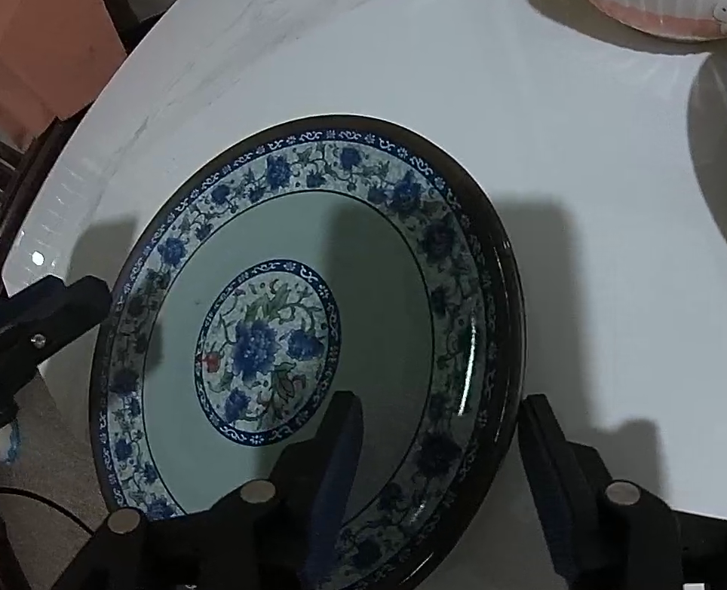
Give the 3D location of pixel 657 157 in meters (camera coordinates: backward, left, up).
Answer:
(-0.140, -0.107, 0.051)

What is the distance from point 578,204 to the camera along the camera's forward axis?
149 mm

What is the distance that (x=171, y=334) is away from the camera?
20.2cm

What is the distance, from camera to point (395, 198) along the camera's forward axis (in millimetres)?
162

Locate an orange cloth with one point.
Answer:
(15, 8)

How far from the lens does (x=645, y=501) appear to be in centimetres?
6.6

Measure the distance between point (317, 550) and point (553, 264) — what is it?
11.7 centimetres

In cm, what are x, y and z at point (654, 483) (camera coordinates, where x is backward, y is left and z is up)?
(-10.7, -8.2, -5.7)

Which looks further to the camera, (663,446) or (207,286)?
(207,286)

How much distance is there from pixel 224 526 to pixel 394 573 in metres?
0.06

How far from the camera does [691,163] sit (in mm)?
132

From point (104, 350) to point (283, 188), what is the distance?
11.9cm

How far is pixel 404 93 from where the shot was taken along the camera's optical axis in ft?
0.68

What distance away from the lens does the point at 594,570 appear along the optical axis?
6.0 cm

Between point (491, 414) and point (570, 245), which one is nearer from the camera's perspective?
point (491, 414)

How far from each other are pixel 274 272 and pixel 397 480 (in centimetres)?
9.7

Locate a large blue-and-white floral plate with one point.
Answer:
(307, 354)

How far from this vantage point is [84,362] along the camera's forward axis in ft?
0.85
